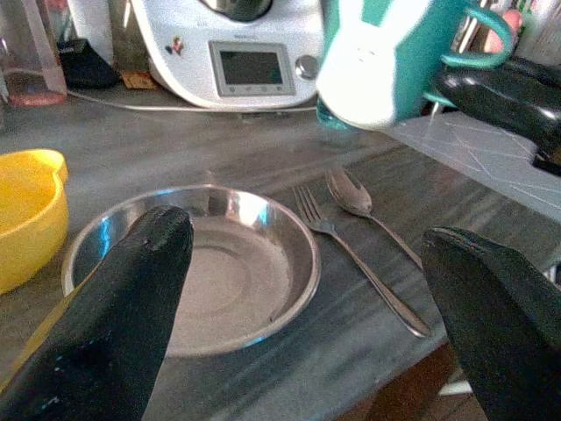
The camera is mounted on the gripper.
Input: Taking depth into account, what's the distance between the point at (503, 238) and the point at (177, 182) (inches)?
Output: Approximately 12.5 in.
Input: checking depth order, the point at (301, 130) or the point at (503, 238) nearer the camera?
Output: The point at (503, 238).
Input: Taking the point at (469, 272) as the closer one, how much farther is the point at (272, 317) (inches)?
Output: Approximately 5.6 in.
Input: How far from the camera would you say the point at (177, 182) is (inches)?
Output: Approximately 13.8 in.
